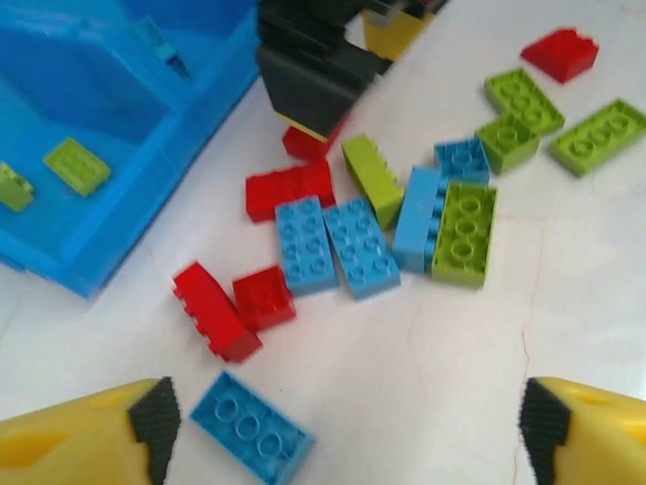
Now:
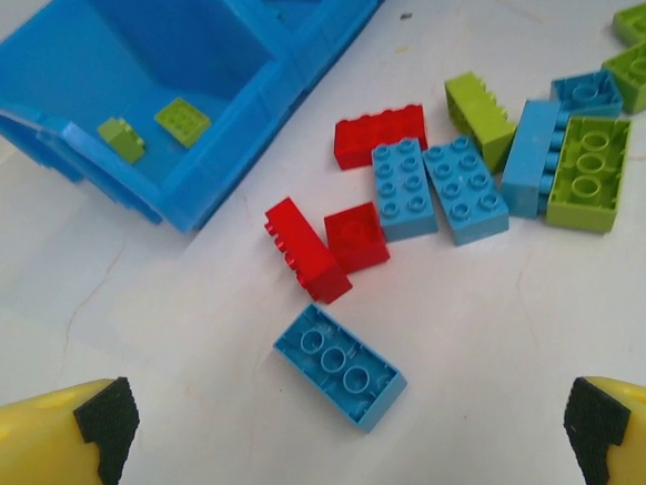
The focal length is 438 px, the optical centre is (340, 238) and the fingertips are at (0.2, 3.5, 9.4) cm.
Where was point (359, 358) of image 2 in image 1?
[271, 423]
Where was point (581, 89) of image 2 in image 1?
[458, 155]
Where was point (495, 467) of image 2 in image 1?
out of view
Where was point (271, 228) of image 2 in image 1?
[179, 293]
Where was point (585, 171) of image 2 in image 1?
[461, 235]
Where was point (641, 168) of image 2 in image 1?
[506, 225]
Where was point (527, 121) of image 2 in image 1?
[413, 188]
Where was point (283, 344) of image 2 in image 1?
[199, 415]
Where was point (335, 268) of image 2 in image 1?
[245, 334]
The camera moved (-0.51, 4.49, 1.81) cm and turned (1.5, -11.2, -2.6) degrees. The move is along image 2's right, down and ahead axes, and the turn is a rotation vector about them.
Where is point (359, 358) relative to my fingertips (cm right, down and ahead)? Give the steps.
In image 1: (271, 423)
Lens distortion: small
With the camera's turn undone = (271, 423) rotated by (-1.5, 11.2, 2.6) degrees = (348, 433)
Parallax in y = 433 − 358 = 75 px
Pixels from centre = 433 − 238 = 195 px
Depth = (focal length × move down − pixels from centre × move ahead) ÷ parallax = (438 × 4.49 − 195 × 1.81) ÷ 75 = (1966.62 − 352.95) ÷ 75 = 1613.67 ÷ 75 = 21.5 cm
Right of the camera = (x − centre x) × depth ÷ focal length = (359 − 340) × 21.5 ÷ 438 = 0.9 cm
Down from the camera = (y − centre y) × depth ÷ focal length = (358 − 238) × 21.5 ÷ 438 = 5.9 cm
Offset = (right, down, depth) − fingertips = (0.9, 5.9, 21.5) − (0.2, 3.5, 9.4) = (0.7, 2.4, 12.1) cm
Would closing now pinch that exact spot? no
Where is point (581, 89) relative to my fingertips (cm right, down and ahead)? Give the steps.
In image 1: (458, 155)
Lens distortion: small
With the camera's turn undone = (458, 155) rotated by (-1.5, 11.2, 2.6) degrees = (559, 169)
Parallax in y = 169 − 89 = 80 px
Pixels from centre = 169 − 238 = -69 px
Depth = (focal length × move down − pixels from centre × move ahead) ÷ parallax = (438 × 4.49 − (-69) × 1.81) ÷ 80 = (1966.62 − (-124.89)) ÷ 80 = 2091.51 ÷ 80 = 26.1 cm
Right of the camera ≈ 14.5 cm
Down from the camera ≈ -9.0 cm
Offset = (right, down, depth) − fingertips = (14.5, -9.0, 26.1) − (0.2, 3.5, 9.4) = (14.3, -12.5, 16.7) cm
Would closing now pinch that exact spot? no
